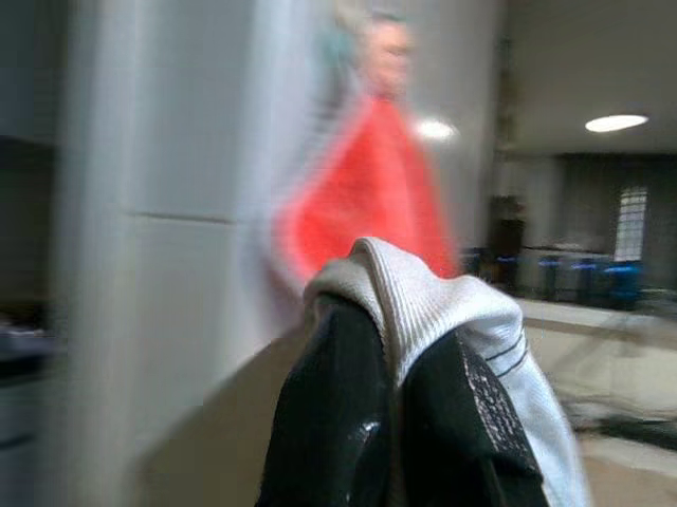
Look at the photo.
Give the range difference of the point at [563, 434] relative to the point at [504, 419].
Answer:
That's about 3.8cm.
Give the range difference of the point at [519, 386] relative to the point at [464, 378].
Answer:
That's about 2.9cm.
Give the range difference of the point at [381, 256] relative to the point at [398, 459].
Answer:
That's about 2.2cm.
Does the point at [390, 439] fall at a range of less than 5cm from the camera? Answer yes or no.
Answer:
No.
Estimate the true distance between the point at [519, 386] and the point at [464, 378].
Answer:
My estimate is 3.7cm.
